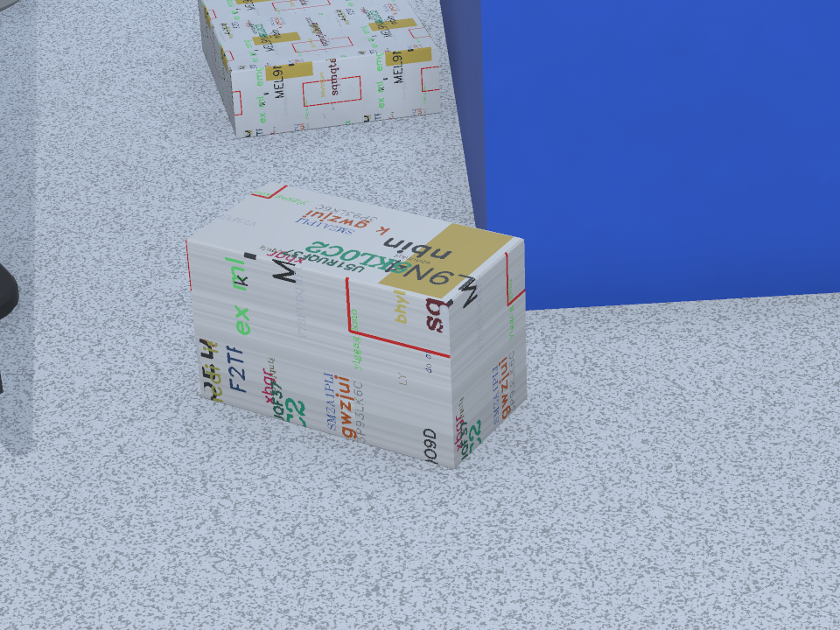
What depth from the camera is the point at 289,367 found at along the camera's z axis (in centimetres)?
89.9

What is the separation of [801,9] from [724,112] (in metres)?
0.06

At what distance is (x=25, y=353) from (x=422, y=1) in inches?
17.99

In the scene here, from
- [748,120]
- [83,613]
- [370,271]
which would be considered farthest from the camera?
[748,120]

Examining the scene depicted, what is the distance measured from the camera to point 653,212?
971 mm

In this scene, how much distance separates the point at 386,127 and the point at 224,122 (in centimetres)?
8.9

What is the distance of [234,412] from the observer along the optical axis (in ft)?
3.03

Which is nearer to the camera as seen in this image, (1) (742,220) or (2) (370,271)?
(2) (370,271)

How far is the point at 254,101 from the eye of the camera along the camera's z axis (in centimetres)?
116.2

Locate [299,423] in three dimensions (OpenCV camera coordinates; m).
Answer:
(-0.050, 0.045, 0.910)

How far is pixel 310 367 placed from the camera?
0.89m

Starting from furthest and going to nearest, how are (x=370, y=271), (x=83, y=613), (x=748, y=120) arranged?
(x=748, y=120)
(x=370, y=271)
(x=83, y=613)

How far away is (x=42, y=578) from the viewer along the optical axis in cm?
82.3

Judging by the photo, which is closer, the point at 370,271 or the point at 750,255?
the point at 370,271

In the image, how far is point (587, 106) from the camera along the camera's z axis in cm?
94.5

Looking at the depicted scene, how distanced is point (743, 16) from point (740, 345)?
0.467 feet

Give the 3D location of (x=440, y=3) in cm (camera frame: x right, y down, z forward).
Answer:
(1.2, -18.8, 132.9)

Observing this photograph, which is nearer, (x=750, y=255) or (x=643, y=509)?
(x=643, y=509)

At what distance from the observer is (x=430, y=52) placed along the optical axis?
1.17m

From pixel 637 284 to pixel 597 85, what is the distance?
100mm

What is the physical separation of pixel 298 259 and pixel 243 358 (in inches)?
2.27

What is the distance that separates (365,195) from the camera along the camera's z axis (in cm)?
110.3

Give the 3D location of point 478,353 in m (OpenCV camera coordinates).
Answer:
(0.023, 0.015, 0.873)
